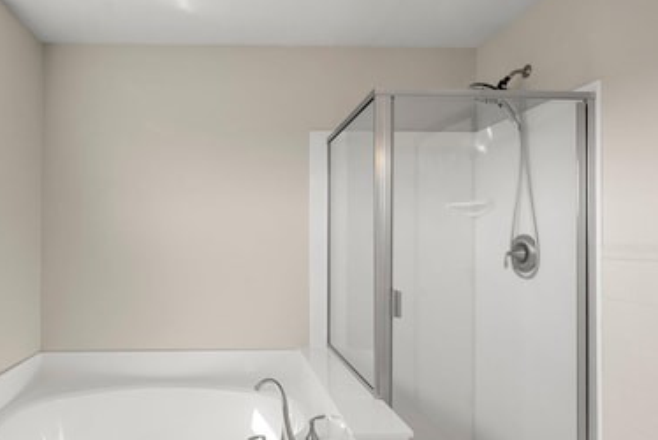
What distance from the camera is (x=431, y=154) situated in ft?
6.94

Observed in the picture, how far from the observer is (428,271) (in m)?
2.09

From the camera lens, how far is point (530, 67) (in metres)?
2.65

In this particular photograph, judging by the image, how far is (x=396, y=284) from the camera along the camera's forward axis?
206 centimetres

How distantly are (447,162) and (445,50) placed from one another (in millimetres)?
1276

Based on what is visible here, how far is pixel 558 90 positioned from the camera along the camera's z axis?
2.43 meters

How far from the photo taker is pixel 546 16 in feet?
8.48

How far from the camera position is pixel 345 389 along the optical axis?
211 cm

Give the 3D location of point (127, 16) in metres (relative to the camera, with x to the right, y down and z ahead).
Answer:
(-0.96, -0.95, 2.52)

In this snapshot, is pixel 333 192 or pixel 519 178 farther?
pixel 333 192

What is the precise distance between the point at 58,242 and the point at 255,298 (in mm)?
1116

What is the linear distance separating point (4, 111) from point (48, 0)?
1.73ft

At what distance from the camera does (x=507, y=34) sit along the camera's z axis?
2900mm

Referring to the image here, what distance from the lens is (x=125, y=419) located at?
252 centimetres

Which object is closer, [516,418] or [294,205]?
[516,418]

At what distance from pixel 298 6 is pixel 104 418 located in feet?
7.18

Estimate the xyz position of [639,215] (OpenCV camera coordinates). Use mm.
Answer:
(1020, 0, 1993)

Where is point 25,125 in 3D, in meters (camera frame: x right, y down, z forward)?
(-1.52, -0.48, 2.53)

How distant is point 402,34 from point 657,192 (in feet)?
4.90

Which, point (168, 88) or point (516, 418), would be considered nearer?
point (516, 418)

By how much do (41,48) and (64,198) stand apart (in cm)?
80
